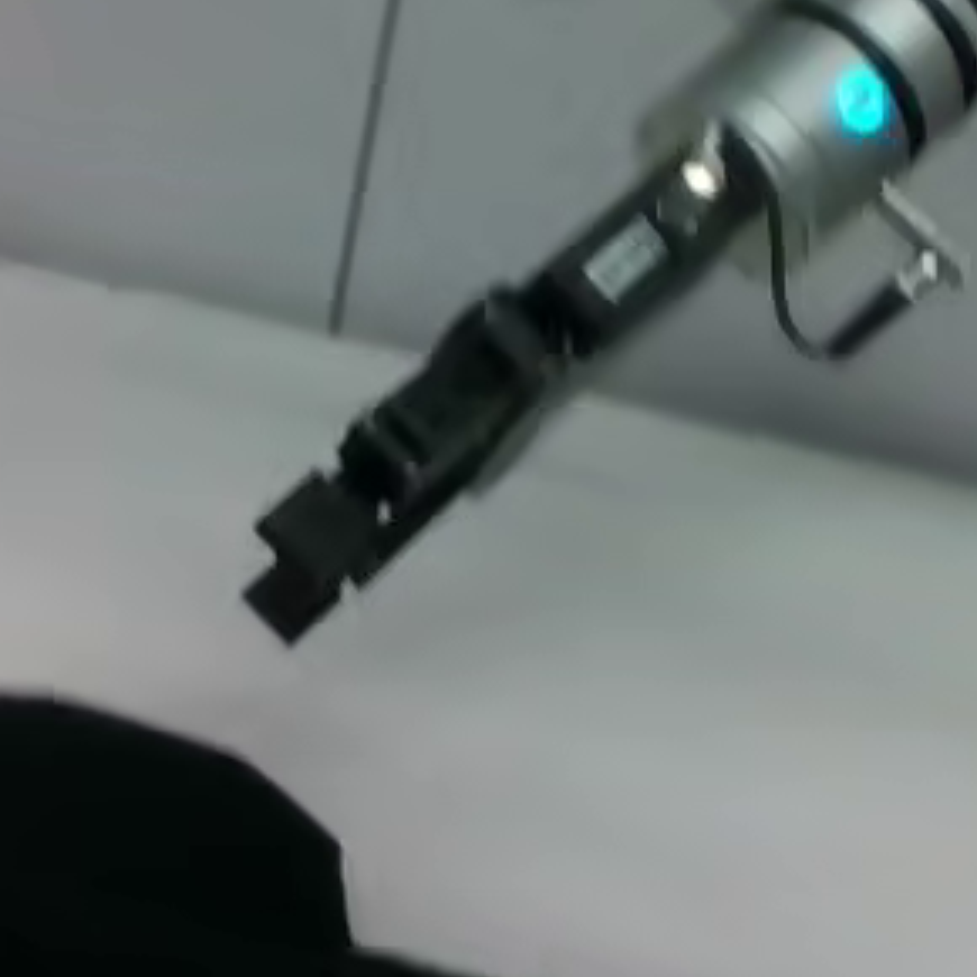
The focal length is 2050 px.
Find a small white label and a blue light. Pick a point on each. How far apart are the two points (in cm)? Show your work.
Small white label: at (631, 254), depth ≈ 48.6 cm
Blue light: at (857, 96), depth ≈ 50.7 cm
Difference across the image ≈ 6.9 cm
Depth difference = 50.7 − 48.6 = 2.1 cm
Total distance = √(difference across the image² + depth difference²) = √(6.9² + 2.1²) = 7.2 cm
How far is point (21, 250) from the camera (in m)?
0.932
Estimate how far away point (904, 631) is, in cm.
68.2
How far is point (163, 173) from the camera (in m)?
0.915
